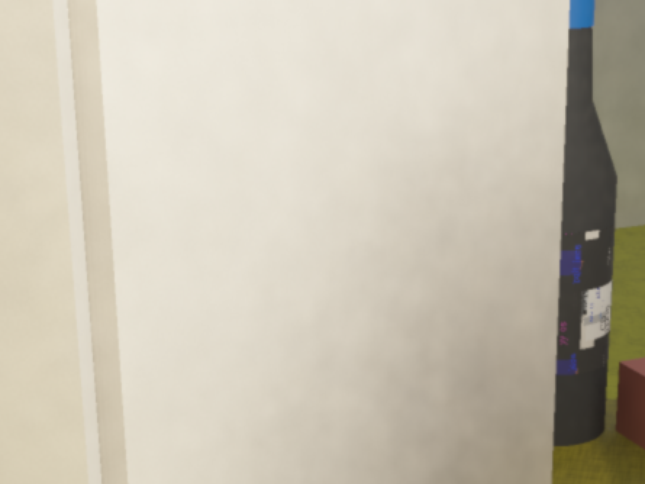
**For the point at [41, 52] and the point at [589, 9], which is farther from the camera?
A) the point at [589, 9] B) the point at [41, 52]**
A

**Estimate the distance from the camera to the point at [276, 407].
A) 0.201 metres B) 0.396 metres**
B

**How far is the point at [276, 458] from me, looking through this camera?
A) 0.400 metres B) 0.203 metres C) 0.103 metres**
A

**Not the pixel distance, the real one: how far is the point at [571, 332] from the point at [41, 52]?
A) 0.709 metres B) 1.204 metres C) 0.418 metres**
C

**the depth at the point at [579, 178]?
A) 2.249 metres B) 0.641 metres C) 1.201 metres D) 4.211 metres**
B

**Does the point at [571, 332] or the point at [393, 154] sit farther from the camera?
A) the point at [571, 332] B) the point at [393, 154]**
A

